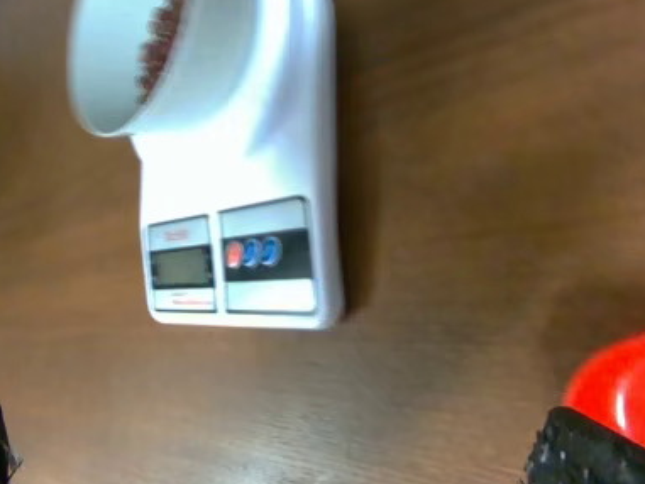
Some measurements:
The estimated depth of the spot at pixel (561, 410) from the camera is 3.7 inches.
The camera sees the spot at pixel (481, 187) at a depth of 8.8 inches.
Of the spot at pixel (371, 109) and the spot at pixel (486, 9), the one nearer the lens is the spot at pixel (486, 9).
Measured from the camera, the closer of the spot at pixel (181, 320) and the spot at pixel (307, 239) is the spot at pixel (307, 239).
The spot at pixel (471, 395) appears at a camera distance of 8.7 inches.
